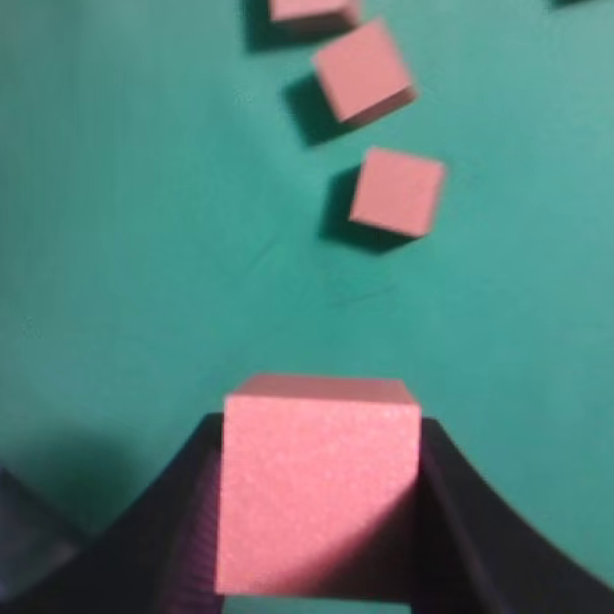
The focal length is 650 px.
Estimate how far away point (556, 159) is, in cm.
27.3
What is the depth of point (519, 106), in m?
0.275
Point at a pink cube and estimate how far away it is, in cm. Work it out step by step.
Position in the image: (364, 76)
Endpoints: (343, 36), (382, 114)
Apparent size = √((382 − 343)² + (114 − 36)²) = 87 px
Actual size ≈ 3.5 cm
Depth = focal length × actual size / apparent size = 650 × 3.5 / 87 = 26.1 cm
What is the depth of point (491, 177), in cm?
28.0
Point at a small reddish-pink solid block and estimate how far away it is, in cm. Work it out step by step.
Position in the image: (320, 462)
Endpoints: (222, 483), (413, 492)
Apparent size = √((413 − 222)² + (492 − 483)²) = 191 px
Actual size ≈ 2.9 cm
Depth = focal length × actual size / apparent size = 650 × 2.9 / 191 = 9.9 cm
